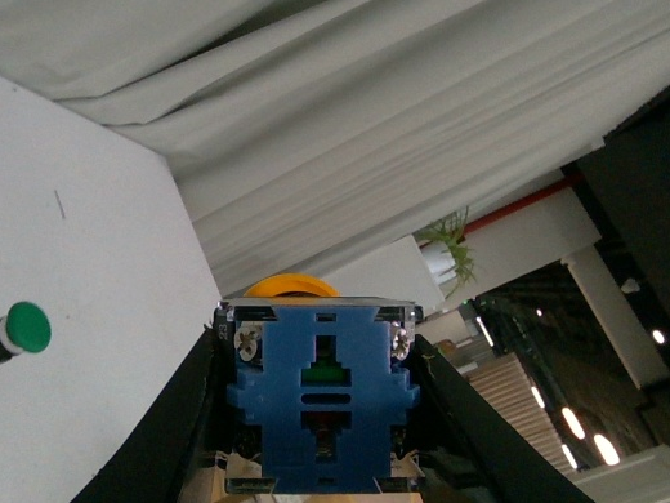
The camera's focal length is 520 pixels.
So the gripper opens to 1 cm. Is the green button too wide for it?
yes
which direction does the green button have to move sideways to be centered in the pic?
right
